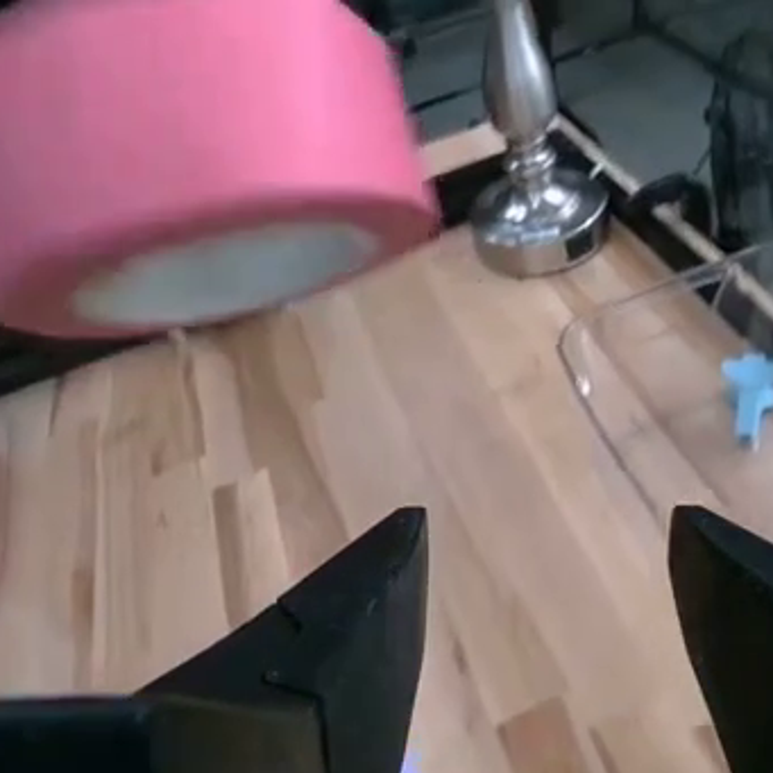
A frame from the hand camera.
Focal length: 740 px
Question: For alignment with the pale blue staple remover at (x=749, y=386), would you move the gripper left or right? Tell me briefly.
Answer: Right, no doubt.

Question: How far is the pale blue staple remover at (x=749, y=386) beyond where the jaws currently end, along the gripper axis? Tell me briefly.
Answer: 33.9 centimeters ahead.

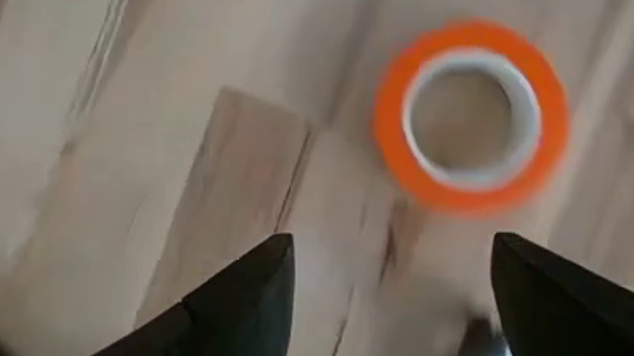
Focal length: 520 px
Question: For alignment with the orange tape roll at (x=471, y=116), would you move the gripper left or right? Tell me briefly.
Answer: Right, no doubt.

Question: How far is the orange tape roll at (x=471, y=116) beyond where the jaws currently end, along the gripper axis? Tell me briefly.
Answer: 8.9 centimeters ahead.

